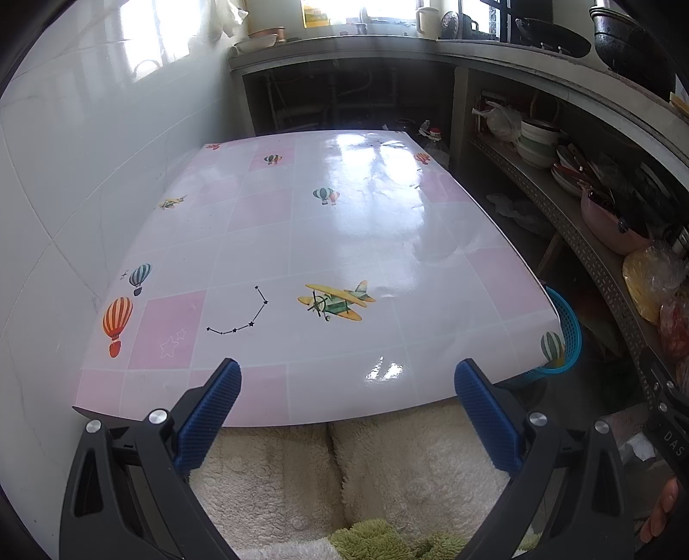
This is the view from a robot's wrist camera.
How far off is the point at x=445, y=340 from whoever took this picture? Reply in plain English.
The photo places the point at x=445, y=340 at a depth of 20.3 centimeters.
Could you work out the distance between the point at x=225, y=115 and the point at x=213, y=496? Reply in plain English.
Going straight from the point at x=225, y=115 to the point at x=213, y=496 covers 114.4 centimeters.
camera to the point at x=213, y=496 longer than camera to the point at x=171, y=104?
no
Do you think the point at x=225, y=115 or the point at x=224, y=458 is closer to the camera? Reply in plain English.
Of the point at x=224, y=458 and the point at x=225, y=115, the one nearer the lens is the point at x=224, y=458.
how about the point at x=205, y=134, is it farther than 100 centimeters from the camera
no
